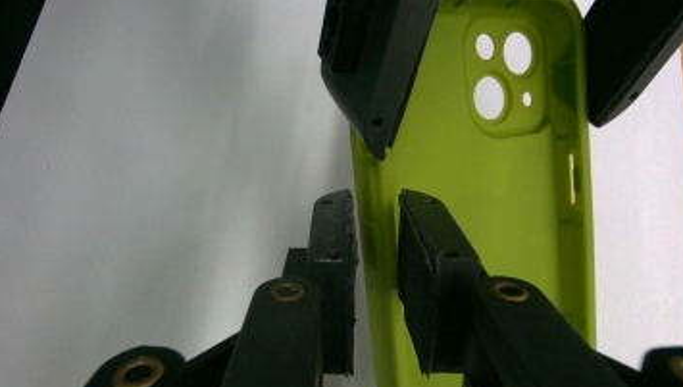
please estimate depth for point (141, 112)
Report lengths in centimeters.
about 14.3 centimeters
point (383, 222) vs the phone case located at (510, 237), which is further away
the phone case located at (510, 237)
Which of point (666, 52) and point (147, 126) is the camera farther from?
point (147, 126)
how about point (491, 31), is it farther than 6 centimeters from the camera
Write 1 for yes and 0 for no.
1
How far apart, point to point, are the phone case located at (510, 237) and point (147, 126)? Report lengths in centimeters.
about 12.5 centimeters
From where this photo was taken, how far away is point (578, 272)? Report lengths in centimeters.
about 13.1 centimeters
